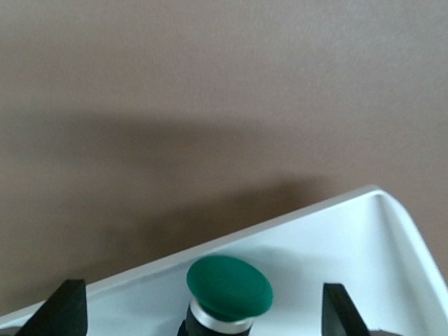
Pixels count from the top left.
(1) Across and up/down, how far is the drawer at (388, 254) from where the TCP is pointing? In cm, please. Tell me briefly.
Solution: Just 8.5 cm to the right and 0.4 cm up.
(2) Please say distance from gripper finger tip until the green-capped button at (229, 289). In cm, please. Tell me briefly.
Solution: Approximately 1.9 cm.
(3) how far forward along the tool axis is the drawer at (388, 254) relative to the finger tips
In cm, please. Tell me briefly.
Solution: Roughly 2.9 cm ahead of the tips.
